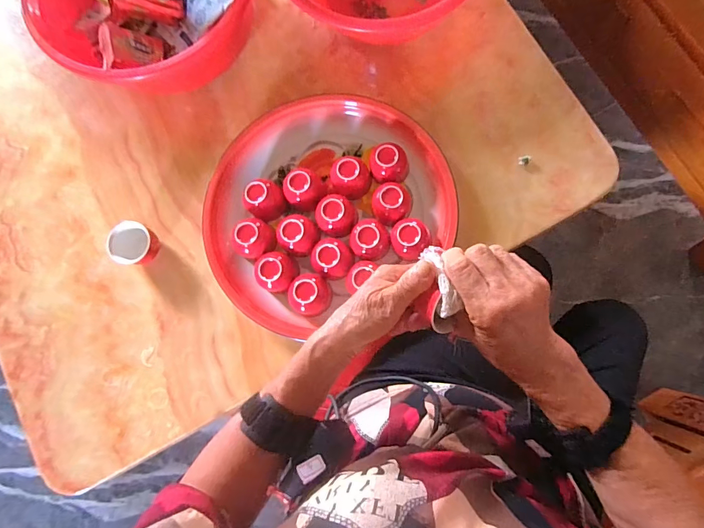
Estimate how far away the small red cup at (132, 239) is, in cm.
54.3
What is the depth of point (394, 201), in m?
0.52
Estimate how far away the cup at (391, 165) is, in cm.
55.1
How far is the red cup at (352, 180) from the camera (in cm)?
55.3
